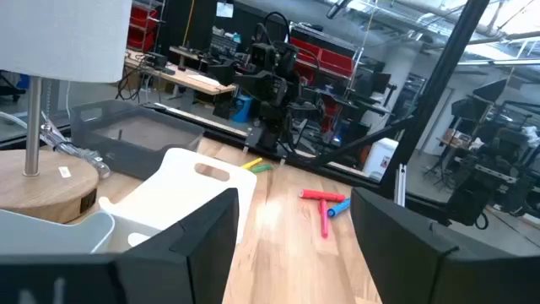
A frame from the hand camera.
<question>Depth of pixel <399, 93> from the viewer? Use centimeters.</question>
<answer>Approx. 444.9 cm.</answer>
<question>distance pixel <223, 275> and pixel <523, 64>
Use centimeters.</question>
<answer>Approx. 593.9 cm.</answer>
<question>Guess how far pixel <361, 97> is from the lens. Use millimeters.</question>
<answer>Approx. 4123 mm.</answer>
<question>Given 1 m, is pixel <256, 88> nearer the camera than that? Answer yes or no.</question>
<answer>Yes.</answer>
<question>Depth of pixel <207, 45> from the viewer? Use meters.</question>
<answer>Approx. 4.777 m.</answer>
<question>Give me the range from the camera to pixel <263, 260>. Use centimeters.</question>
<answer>Approx. 37.6 cm.</answer>
